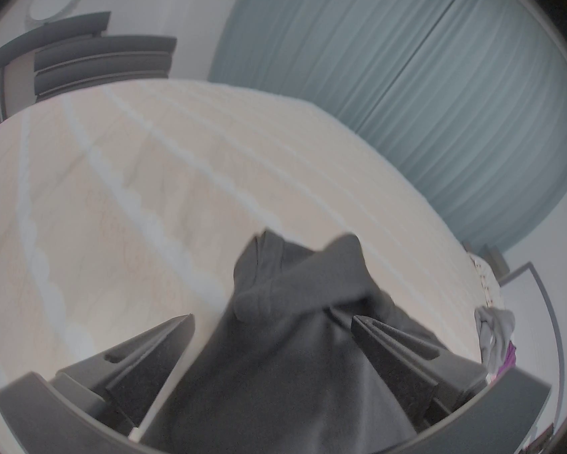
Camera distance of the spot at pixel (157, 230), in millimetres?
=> Its depth is about 95 mm.
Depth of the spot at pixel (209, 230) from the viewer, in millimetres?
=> Somewhere near 114 mm.
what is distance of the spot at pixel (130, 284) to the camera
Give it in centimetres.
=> 6.9 cm.
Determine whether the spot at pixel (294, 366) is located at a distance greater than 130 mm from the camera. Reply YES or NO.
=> NO.
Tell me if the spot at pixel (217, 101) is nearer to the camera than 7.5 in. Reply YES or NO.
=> NO.
